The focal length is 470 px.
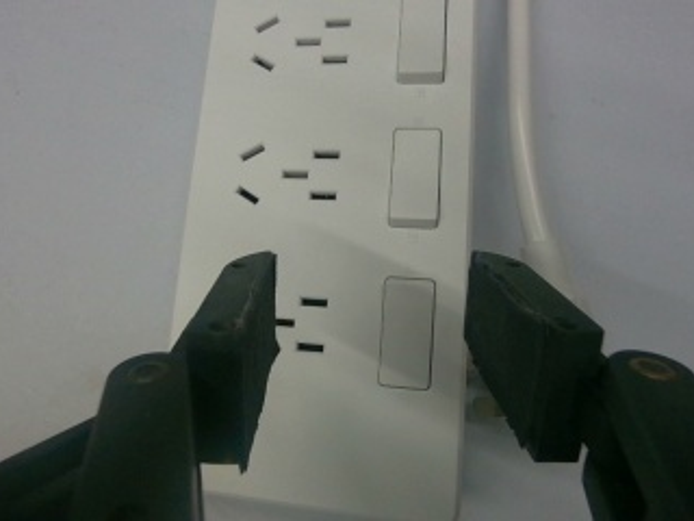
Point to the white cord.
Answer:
(530,153)

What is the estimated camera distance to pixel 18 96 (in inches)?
7.54

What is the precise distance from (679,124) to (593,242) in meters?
0.047

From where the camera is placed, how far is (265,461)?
0.422 feet

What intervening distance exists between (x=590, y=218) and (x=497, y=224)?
0.094 feet

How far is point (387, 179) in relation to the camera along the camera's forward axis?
0.136m

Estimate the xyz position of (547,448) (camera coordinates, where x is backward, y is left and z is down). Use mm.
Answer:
(-75, -31, 29)

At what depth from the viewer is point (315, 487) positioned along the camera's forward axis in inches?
4.95

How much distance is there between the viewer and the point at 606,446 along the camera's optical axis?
0.068m

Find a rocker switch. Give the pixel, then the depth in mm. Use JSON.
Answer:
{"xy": [406, 331], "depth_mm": 128}

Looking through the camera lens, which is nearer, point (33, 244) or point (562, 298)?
point (562, 298)

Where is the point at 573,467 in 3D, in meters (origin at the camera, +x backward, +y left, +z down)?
(-0.140, -0.066, 0.061)

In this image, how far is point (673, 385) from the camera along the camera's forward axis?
2.62 inches

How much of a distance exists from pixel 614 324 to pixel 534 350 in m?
0.087

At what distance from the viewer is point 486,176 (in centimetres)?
15.6

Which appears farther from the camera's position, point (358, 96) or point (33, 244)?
point (33, 244)

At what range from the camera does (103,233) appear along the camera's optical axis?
0.574 ft

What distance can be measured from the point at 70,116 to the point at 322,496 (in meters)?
0.172

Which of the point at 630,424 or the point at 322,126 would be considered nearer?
the point at 630,424
